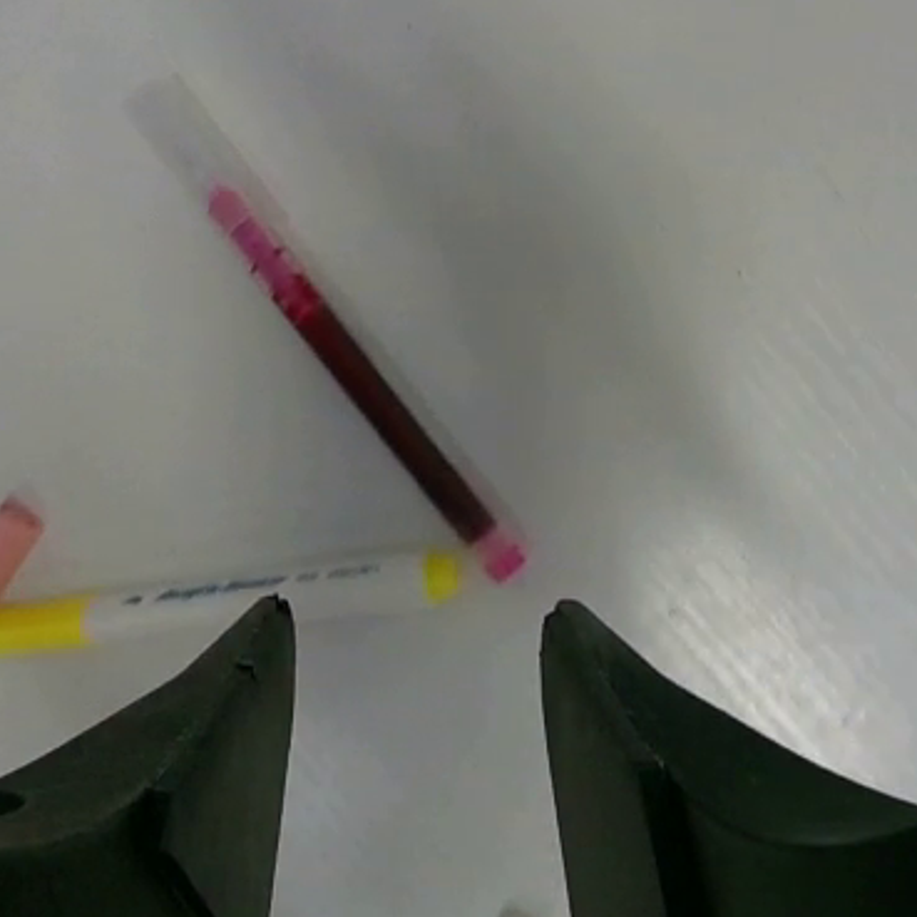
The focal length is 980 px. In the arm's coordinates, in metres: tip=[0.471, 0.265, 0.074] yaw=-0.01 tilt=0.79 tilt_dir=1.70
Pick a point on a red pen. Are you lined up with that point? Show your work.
Red pen: pixel (165, 110)
Where the gripper would land if it went straight down: (470, 547)
Offset right in the picture ~ -0.072 m
Offset up in the picture ~ 0.103 m
Picture right, in the arm's axes = (cos(yaw), sin(yaw)) = (cos(-0.01), sin(-0.01)) = (1.000, -0.010)
Picture up, in the arm's axes = (-sin(yaw), cos(yaw)) = (0.010, 1.000)
Move = offset right * picture right + offset up * picture up = -0.072 * (1.000, -0.010) + 0.103 * (0.010, 1.000) = (-0.071, 0.104) m
Target = tip + move = (0.471, 0.265) + (-0.071, 0.104) = (0.400, 0.369) m
Length of the move = sqrt((-0.071)**2 + 0.104**2) = 0.126 m
Lined up (within 0.02 m)? 0.126 >= 0.02, so no
